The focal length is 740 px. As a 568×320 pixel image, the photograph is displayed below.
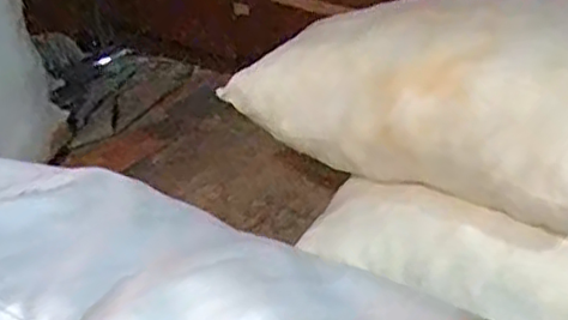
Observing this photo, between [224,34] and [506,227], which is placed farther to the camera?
[224,34]

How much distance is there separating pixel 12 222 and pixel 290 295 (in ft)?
0.496

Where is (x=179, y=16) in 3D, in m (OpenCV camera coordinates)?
(-0.268, -0.370, 1.959)

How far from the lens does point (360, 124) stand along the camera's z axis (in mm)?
1039

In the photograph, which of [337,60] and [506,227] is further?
[337,60]

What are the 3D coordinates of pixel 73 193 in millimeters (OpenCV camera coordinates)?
(-118, 19, 426)

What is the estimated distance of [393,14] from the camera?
1.090 metres

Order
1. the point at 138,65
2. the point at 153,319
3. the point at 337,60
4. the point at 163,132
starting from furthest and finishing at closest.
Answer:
1. the point at 138,65
2. the point at 163,132
3. the point at 337,60
4. the point at 153,319

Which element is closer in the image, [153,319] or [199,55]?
[153,319]

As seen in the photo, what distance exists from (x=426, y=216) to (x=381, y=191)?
0.244 feet

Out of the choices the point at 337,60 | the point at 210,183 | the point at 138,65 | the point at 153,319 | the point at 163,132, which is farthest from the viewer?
the point at 138,65

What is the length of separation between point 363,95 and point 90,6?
1.118 meters

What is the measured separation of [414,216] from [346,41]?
0.280m

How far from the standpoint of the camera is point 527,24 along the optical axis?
1016mm

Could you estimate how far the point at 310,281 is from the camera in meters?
0.361

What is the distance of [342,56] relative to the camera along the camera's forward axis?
1.071 meters

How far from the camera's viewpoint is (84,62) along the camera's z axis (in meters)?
1.984

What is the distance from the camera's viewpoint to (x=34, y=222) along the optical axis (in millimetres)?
391

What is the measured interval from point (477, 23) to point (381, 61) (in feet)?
0.480

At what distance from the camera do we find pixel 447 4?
1.084 metres

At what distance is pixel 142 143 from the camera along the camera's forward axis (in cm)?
163.9

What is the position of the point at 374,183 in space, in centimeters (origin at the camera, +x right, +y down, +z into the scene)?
(12.5, 3.3, 101.1)

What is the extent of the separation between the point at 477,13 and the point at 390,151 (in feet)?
0.796
